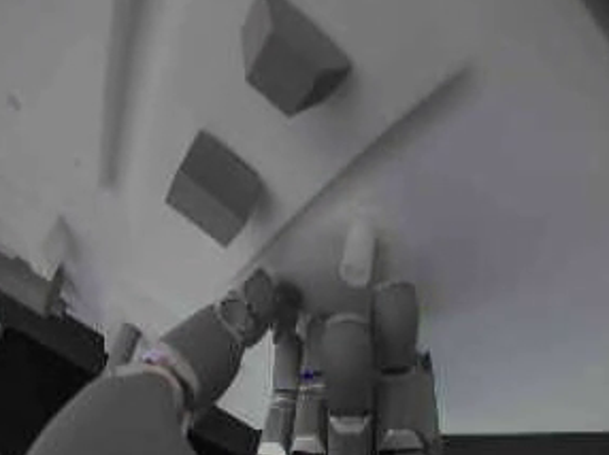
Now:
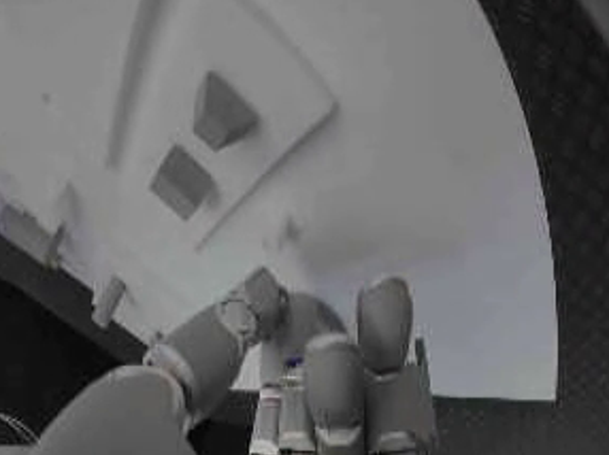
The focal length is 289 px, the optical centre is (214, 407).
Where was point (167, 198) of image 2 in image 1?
[195, 215]
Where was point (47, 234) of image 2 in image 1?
[43, 280]
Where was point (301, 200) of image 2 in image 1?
[396, 205]
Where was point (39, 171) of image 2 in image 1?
[23, 205]
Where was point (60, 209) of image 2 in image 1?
[54, 248]
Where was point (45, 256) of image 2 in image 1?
[44, 304]
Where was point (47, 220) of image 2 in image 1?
[41, 263]
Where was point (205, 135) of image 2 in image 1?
[270, 88]
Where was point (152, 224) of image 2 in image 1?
[171, 255]
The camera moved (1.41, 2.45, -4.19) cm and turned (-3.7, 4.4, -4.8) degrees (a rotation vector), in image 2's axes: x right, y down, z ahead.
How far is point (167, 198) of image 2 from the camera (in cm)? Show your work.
Same point in image 1: (195, 215)
Lens distortion: too large to triangulate
Depth by eye: about 11.1 cm
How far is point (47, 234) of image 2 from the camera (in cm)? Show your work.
Same point in image 1: (43, 280)
Lens distortion: too large to triangulate
Depth by eye: about 21.9 cm
